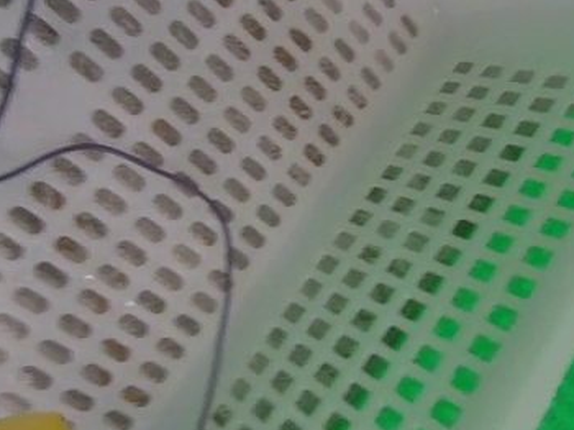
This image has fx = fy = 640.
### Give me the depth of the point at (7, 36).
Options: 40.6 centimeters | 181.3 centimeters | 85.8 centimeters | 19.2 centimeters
19.2 centimeters

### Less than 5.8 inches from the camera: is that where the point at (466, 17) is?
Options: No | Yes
No

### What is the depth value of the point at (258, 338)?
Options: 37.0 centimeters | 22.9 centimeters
22.9 centimeters

